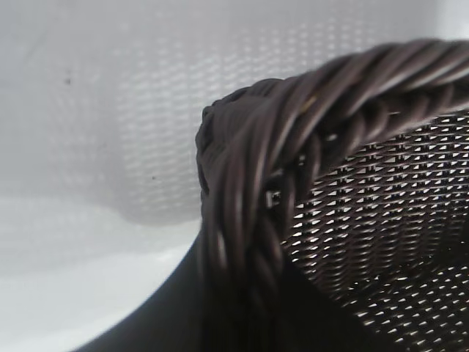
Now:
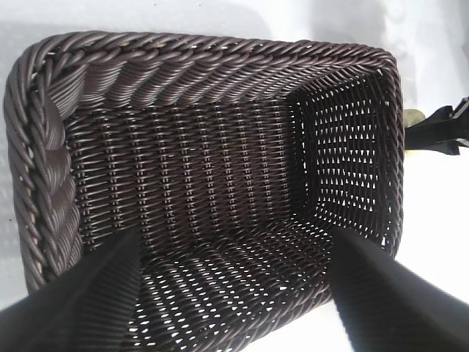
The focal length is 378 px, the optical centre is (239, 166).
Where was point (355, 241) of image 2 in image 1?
on the gripper
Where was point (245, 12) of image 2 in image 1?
out of view
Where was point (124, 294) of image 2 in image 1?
on the gripper
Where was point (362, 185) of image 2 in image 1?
out of view
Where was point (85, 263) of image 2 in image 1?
on the gripper
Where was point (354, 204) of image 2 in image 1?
out of view
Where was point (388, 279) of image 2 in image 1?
on the gripper
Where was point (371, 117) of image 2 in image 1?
out of view
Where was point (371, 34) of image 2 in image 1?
out of view
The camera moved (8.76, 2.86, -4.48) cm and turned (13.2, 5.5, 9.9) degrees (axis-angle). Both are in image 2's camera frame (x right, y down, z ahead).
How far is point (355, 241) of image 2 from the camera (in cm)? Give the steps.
Match in image 1: it moves with the camera, so can't triangulate
Estimated depth ≈ 10.9 cm
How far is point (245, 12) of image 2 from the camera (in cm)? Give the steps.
Match in image 1: out of view, so can't triangulate
Estimated depth ≈ 33.4 cm
